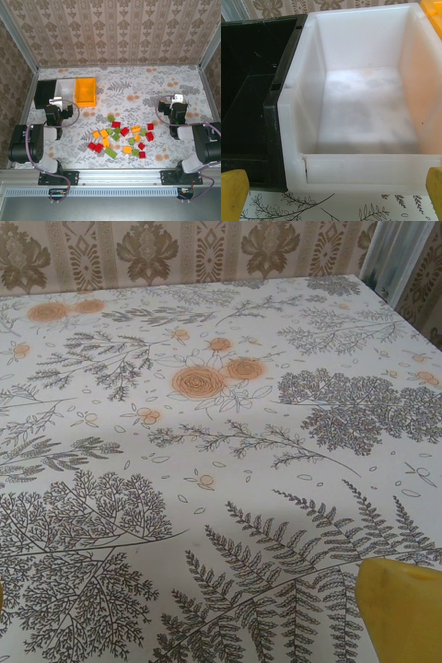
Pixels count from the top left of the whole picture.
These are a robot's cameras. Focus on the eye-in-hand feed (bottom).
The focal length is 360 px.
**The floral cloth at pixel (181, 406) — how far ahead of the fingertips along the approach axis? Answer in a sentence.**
The approach depth from the fingertips to the floral cloth at pixel (181, 406) is about 17.7 cm.

